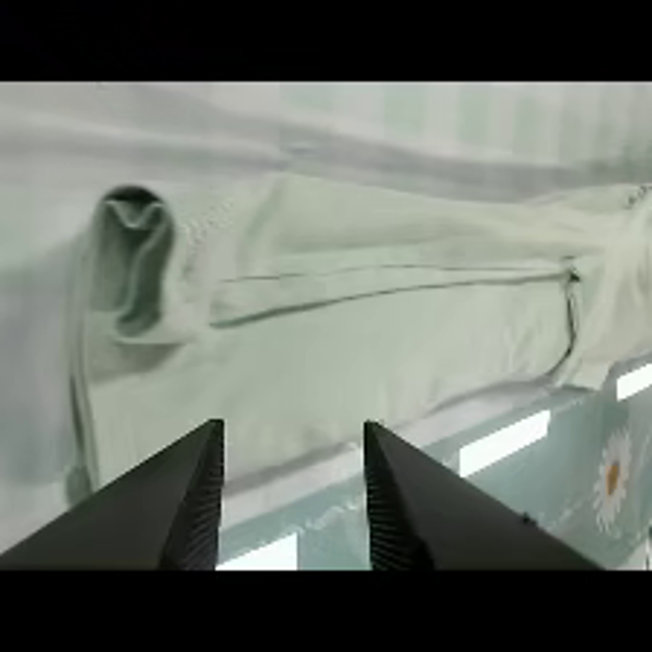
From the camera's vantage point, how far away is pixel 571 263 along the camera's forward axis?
0.57 metres

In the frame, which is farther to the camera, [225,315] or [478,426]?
[478,426]

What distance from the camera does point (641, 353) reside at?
734 mm

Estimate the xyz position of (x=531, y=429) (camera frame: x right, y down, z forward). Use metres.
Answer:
(0.181, 0.074, 0.557)

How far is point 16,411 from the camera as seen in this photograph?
24.2cm

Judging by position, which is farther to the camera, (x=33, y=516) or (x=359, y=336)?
(x=359, y=336)

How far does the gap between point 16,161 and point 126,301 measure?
64 millimetres

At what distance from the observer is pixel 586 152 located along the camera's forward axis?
1.862ft

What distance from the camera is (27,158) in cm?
23.2

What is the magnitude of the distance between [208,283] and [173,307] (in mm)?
20

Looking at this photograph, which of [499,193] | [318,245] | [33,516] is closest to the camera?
[33,516]

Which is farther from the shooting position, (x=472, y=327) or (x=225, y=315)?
(x=472, y=327)

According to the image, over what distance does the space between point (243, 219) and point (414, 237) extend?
0.14 m

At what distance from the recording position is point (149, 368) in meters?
0.28

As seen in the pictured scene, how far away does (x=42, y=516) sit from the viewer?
254 millimetres

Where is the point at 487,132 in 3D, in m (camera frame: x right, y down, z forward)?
(0.118, -0.132, 0.449)

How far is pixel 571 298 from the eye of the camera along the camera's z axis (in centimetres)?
58.3

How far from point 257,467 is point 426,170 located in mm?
197

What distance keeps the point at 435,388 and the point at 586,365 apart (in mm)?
251

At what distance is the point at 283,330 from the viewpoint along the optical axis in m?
0.34

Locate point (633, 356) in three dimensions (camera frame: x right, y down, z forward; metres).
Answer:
(0.337, 0.020, 0.716)

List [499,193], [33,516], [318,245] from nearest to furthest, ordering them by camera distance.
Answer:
[33,516] → [318,245] → [499,193]

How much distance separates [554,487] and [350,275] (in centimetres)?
34.6
